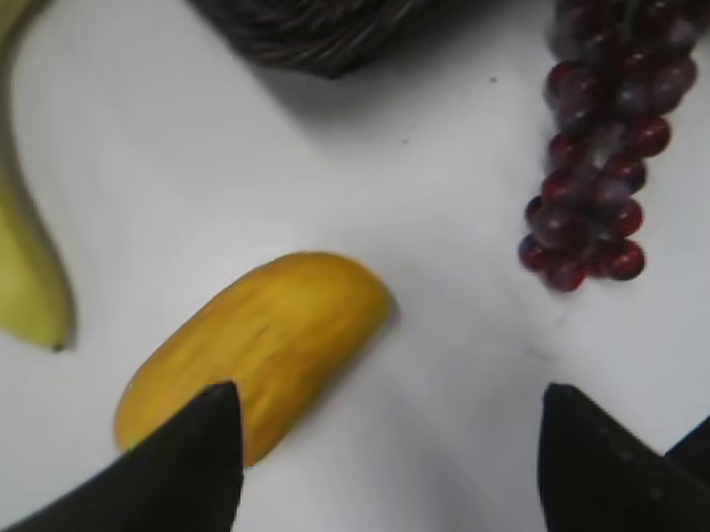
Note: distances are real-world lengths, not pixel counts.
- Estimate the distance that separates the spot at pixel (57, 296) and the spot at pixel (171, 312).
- about 5.0 cm
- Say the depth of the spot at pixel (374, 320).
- about 27.0 cm
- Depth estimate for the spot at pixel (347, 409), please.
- about 29.6 cm
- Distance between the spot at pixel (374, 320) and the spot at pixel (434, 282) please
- about 4.6 cm
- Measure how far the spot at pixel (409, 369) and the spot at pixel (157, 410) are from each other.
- about 11.3 cm
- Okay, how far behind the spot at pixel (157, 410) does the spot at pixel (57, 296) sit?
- about 4.8 cm
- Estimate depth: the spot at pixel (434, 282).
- about 30.1 cm
